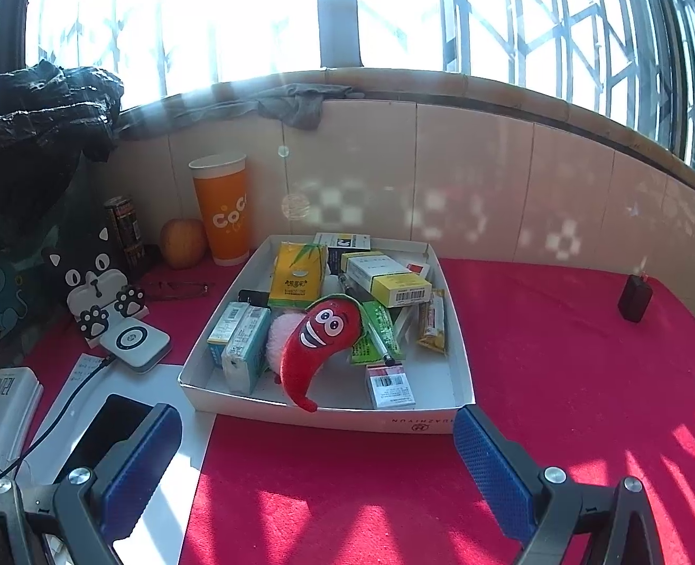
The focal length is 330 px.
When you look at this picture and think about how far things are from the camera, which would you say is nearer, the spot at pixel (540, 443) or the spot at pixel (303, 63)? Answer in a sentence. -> Pretty sure it's the spot at pixel (540, 443).
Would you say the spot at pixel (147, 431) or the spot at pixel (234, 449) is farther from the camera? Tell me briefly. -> Looks like the spot at pixel (234, 449).
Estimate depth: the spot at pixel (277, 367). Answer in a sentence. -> I'd say 28.5 centimeters.
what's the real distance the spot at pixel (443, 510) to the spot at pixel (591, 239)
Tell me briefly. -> Close to 57.1 centimeters.
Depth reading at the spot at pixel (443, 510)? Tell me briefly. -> 19.2 centimeters from the camera.
